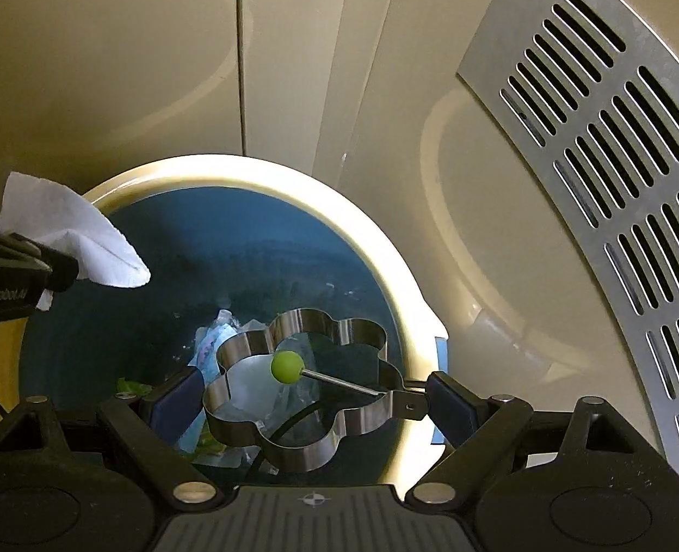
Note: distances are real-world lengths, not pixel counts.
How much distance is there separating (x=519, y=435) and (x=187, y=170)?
0.24 meters

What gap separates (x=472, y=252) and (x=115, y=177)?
22.9cm

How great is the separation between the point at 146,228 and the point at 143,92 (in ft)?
0.33

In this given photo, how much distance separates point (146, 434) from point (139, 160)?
24.9 cm

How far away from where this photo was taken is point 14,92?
153 millimetres

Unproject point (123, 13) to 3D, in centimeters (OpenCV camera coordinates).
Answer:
(-10.8, -13.6, 15.8)

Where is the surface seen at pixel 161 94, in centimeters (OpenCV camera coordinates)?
(-11.1, -11.5, 22.4)

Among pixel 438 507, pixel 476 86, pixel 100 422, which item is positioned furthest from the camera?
pixel 476 86

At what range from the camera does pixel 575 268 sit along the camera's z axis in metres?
0.15

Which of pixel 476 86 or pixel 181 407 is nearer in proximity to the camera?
pixel 181 407

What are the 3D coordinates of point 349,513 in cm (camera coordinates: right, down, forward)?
(0.2, 3.4, 5.2)

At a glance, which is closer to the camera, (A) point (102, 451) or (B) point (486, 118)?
(A) point (102, 451)

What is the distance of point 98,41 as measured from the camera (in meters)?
0.16

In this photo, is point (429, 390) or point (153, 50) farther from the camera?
point (153, 50)

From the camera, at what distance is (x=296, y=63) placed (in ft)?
0.86

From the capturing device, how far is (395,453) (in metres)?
0.23

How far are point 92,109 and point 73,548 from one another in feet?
0.79

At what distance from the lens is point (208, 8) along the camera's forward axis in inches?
7.34

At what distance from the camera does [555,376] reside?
0.18 m

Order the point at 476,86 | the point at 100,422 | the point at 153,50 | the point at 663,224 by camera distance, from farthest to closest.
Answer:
1. the point at 153,50
2. the point at 476,86
3. the point at 663,224
4. the point at 100,422

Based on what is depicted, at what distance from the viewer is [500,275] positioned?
19.3 centimetres

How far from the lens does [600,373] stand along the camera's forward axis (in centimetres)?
14.7

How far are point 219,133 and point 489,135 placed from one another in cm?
20.6
